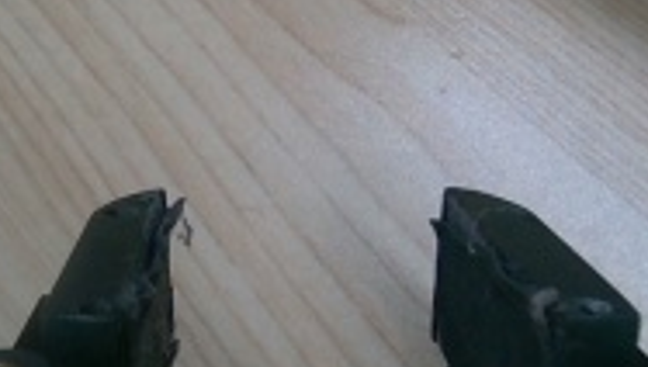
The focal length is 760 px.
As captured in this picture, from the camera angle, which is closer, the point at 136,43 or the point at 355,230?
the point at 355,230

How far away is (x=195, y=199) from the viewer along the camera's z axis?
0.508ft

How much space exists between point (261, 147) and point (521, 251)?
0.263 feet

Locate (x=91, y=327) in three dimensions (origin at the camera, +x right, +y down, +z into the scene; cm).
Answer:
(-2.2, 1.4, 7.0)

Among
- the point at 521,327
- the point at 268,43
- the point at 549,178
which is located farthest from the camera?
the point at 268,43

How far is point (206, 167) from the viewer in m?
0.157

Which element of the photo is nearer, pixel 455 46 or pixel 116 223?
pixel 116 223

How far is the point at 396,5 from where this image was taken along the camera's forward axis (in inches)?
6.27

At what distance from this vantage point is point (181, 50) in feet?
0.547

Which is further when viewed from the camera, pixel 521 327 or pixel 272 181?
pixel 272 181

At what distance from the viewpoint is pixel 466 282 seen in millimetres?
94

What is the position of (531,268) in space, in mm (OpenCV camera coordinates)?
(21, 9, 80)

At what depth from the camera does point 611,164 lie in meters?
0.141

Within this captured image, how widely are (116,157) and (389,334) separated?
0.231 ft

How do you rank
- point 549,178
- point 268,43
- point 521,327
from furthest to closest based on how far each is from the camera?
point 268,43 > point 549,178 > point 521,327

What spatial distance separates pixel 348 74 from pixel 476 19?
2.7cm

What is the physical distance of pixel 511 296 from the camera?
8.0 cm

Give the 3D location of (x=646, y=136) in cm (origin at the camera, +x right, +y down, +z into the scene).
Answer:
(5.7, -0.8, 14.1)

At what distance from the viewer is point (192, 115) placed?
16.1 centimetres

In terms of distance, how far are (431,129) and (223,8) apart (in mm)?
55

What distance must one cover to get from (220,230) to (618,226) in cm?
7.4

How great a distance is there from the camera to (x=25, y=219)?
0.162 metres

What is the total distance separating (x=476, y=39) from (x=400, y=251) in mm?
45
